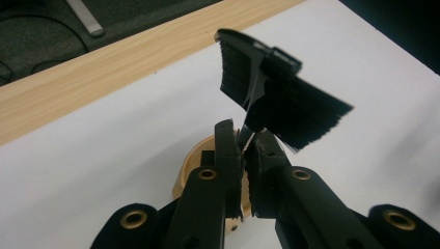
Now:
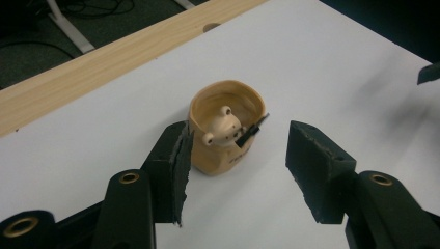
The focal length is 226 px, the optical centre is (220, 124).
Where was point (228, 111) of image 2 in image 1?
hidden
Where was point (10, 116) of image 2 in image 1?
out of view
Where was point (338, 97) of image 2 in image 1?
[364, 137]
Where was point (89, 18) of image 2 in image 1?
out of view
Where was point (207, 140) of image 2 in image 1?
hidden
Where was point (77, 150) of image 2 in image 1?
[51, 187]
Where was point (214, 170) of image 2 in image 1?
hidden
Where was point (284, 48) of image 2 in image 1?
[307, 69]
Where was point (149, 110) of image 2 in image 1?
[141, 139]
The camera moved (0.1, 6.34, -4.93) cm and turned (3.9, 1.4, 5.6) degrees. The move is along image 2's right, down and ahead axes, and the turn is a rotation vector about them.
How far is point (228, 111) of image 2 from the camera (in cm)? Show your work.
Match in image 1: hidden, so can't triangulate
Depth ≈ 18.7 cm
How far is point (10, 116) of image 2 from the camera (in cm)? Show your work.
Match in image 1: out of view, so can't triangulate
Depth ≈ 30.7 cm
